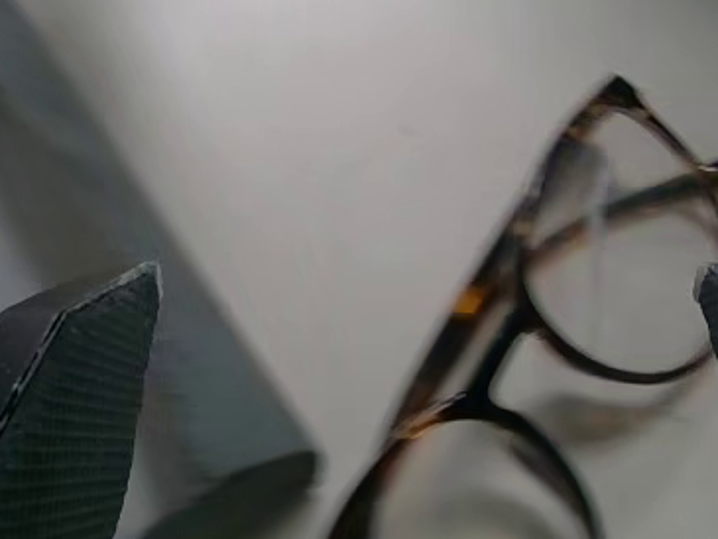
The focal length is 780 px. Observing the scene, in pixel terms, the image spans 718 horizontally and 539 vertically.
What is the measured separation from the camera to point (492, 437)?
0.14m

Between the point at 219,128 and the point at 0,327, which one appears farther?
the point at 219,128

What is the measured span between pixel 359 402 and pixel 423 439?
14 millimetres

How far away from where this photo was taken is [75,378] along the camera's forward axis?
0.247 ft

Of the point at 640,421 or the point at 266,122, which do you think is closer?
the point at 640,421

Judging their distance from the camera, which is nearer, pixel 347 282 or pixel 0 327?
pixel 0 327

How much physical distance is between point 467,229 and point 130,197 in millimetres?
70

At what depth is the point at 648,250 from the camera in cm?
14.8

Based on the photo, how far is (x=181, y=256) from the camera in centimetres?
15.4

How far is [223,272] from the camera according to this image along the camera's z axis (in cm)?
16.4

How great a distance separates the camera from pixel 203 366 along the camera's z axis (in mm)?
134

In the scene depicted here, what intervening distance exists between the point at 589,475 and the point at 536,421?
12 millimetres

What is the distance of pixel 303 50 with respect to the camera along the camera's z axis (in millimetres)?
187

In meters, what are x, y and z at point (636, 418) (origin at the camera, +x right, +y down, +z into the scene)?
(0.048, 0.026, 0.136)

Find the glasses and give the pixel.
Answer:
(553,339)

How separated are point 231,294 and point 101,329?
0.256ft

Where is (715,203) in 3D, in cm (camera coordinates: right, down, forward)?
(6.9, -1.3, 14.9)

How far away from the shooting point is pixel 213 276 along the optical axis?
164 mm
